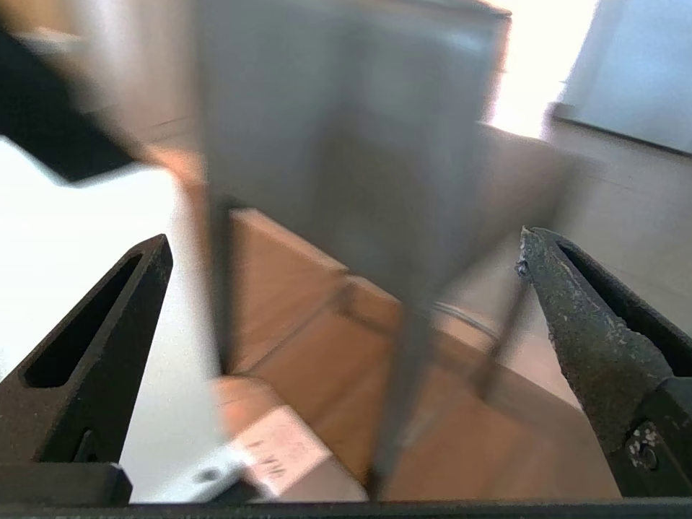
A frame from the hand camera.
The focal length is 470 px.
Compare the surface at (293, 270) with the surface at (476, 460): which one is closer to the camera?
The surface at (476, 460).
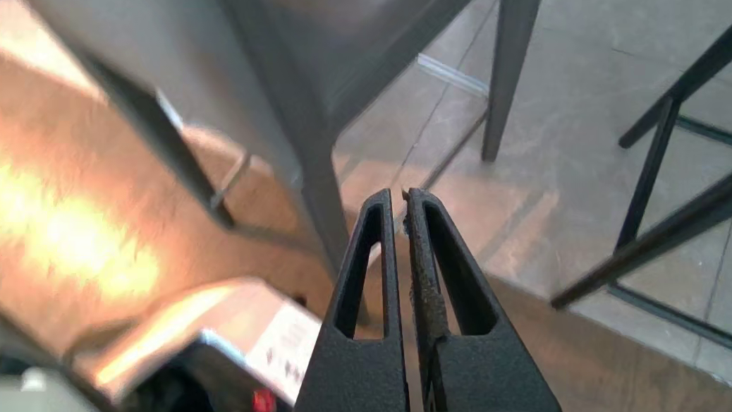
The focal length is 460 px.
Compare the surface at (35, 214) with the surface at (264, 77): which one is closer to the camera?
The surface at (264, 77).
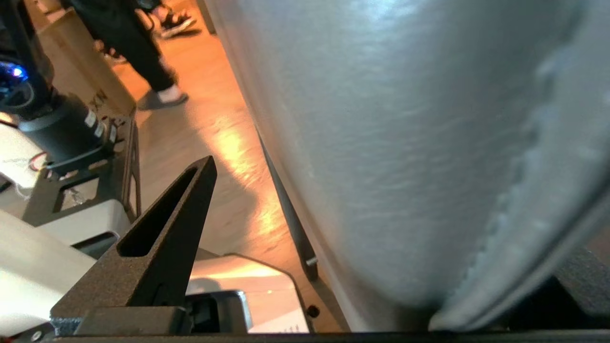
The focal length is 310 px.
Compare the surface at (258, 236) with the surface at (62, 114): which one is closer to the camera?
The surface at (62, 114).
